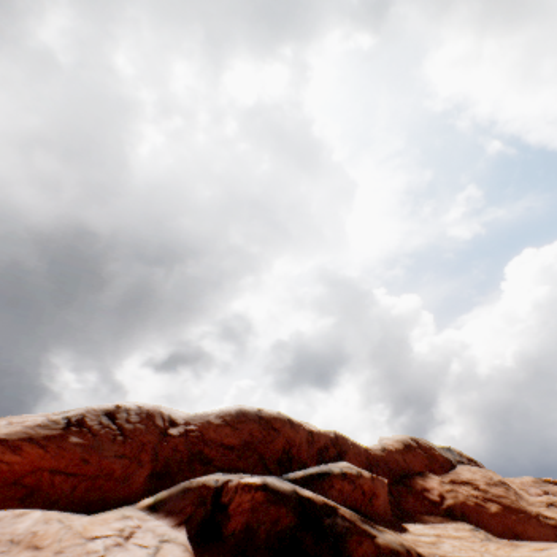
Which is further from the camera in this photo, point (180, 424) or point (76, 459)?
point (180, 424)

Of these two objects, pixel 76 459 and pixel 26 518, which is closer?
pixel 26 518

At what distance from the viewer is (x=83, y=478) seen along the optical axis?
2325 cm

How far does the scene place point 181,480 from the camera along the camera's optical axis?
80.8 ft

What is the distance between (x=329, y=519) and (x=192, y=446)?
841 centimetres

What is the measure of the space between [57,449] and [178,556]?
9.63 m

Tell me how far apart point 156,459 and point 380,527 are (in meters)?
11.1

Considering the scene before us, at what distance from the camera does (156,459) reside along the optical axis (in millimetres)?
24662

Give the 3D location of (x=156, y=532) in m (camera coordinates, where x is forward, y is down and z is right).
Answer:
(18.21, 9.42, -4.34)

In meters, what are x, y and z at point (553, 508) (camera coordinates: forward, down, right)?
(31.63, 16.03, 18.81)

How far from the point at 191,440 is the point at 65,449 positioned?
561 cm

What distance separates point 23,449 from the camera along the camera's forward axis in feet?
74.4

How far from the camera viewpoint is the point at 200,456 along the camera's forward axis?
25144mm

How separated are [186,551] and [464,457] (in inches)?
1044

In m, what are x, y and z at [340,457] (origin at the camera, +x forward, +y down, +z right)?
(28.27, 10.67, 3.68)

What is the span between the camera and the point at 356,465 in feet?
93.5

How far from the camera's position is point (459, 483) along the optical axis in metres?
30.2

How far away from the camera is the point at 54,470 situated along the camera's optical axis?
2281 cm

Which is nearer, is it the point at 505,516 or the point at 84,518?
the point at 84,518

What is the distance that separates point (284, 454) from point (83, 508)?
381 inches

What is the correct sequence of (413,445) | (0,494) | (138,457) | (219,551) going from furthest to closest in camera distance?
(413,445) → (138,457) → (0,494) → (219,551)

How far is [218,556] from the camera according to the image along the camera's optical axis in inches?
712

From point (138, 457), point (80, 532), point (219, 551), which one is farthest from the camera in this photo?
point (138, 457)
